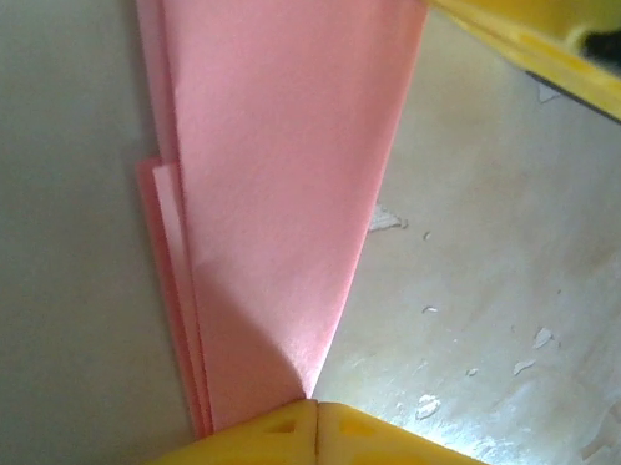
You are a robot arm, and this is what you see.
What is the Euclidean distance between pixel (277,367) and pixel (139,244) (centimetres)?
3.3 centimeters
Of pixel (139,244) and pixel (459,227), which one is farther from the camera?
pixel (459,227)
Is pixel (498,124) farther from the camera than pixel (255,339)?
yes
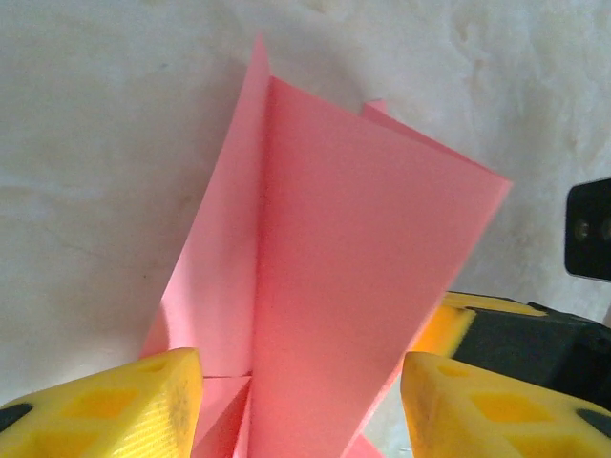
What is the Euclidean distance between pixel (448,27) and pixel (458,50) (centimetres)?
1.3 centimeters
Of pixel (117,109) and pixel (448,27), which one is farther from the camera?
pixel (448,27)
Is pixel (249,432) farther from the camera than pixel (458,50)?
no
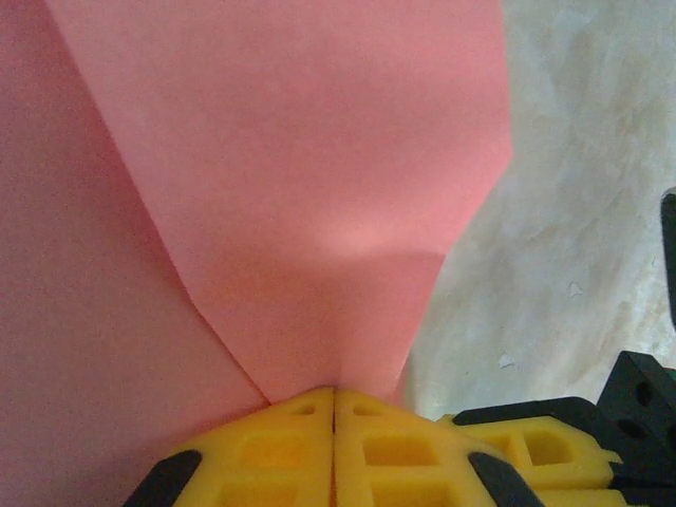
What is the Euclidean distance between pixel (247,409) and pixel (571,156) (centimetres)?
13.1 centimeters
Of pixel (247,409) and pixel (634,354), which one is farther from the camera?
pixel (634,354)
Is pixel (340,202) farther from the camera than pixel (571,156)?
no
